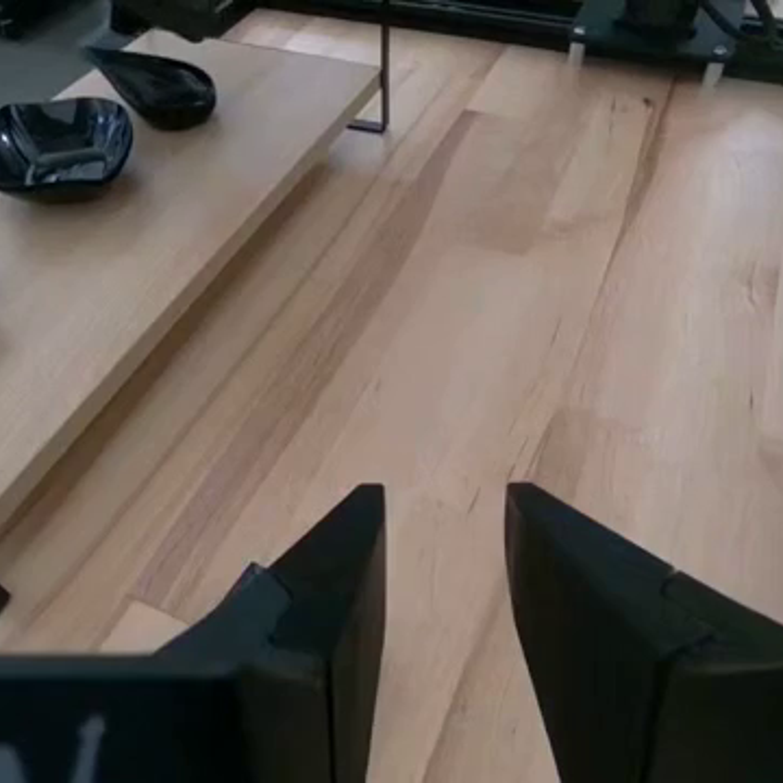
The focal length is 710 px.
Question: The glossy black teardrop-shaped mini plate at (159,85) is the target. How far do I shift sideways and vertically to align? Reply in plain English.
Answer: That's 151 mm to the left and 89 mm up.

